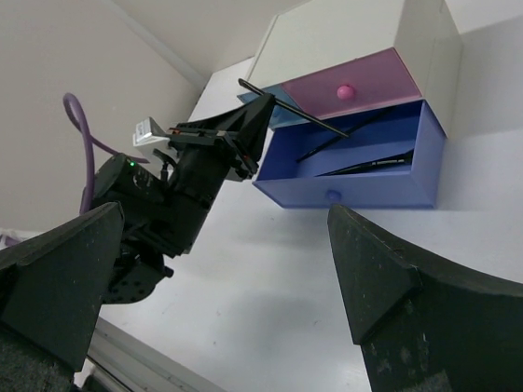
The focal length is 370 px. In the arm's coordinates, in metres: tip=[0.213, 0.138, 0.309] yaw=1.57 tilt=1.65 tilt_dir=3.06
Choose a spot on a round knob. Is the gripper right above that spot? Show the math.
Round knob: at (346, 93)
Where the gripper would land: (468, 383)
Offset right in the image ~ 0.023 m (as if seen from straight overhead; perspective puts the point's pixel left of the landing spot)
Offset up in the image ~ 0.267 m
Image right, in the arm's axes = (cos(yaw), sin(yaw)) = (cos(1.57), sin(1.57)) = (0.001, 1.000)
Image up, in the arm's axes = (-sin(yaw), cos(yaw)) = (-1.000, 0.001)
Move = offset right * image right + offset up * image up = 0.023 * (0.001, 1.000) + 0.267 * (-1.000, 0.001) = (-0.267, 0.023) m
New position = tip + move = (0.213, 0.138) + (-0.267, 0.023) = (-0.054, 0.161) m
Length of the move = sqrt((-0.267)**2 + 0.023**2) = 0.268 m
Lined up (within 0.02 m)? 0.268 >= 0.02, so no
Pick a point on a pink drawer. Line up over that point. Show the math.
Pink drawer: at (371, 82)
Where the gripper would land: (468, 383)
Offset right in the image ~ 0.053 m (as if seen from straight overhead; perspective puts the point's pixel left of the landing spot)
Offset up in the image ~ 0.260 m
Image right, in the arm's axes = (cos(yaw), sin(yaw)) = (cos(1.57), sin(1.57)) = (0.001, 1.000)
Image up, in the arm's axes = (-sin(yaw), cos(yaw)) = (-1.000, 0.001)
Move = offset right * image right + offset up * image up = 0.053 * (0.001, 1.000) + 0.260 * (-1.000, 0.001) = (-0.260, 0.053) m
New position = tip + move = (0.213, 0.138) + (-0.260, 0.053) = (-0.047, 0.191) m
Length of the move = sqrt((-0.260)**2 + 0.053**2) = 0.265 m
Lined up already (within 0.02 m)? 0.265 >= 0.02, so no
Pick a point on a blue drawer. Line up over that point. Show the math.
Blue drawer: at (295, 184)
Where the gripper would land: (468, 383)
Offset right in the image ~ -0.093 m
Offset up in the image ~ 0.236 m
Image right, in the arm's axes = (cos(yaw), sin(yaw)) = (cos(1.57), sin(1.57)) = (0.001, 1.000)
Image up, in the arm's axes = (-sin(yaw), cos(yaw)) = (-1.000, 0.001)
Move = offset right * image right + offset up * image up = -0.093 * (0.001, 1.000) + 0.236 * (-1.000, 0.001) = (-0.236, -0.093) m
New position = tip + move = (0.213, 0.138) + (-0.236, -0.093) = (-0.023, 0.045) m
Length of the move = sqrt((-0.236)**2 + (-0.093)**2) = 0.254 m
Lined up already (within 0.02 m)? 0.254 >= 0.02, so no
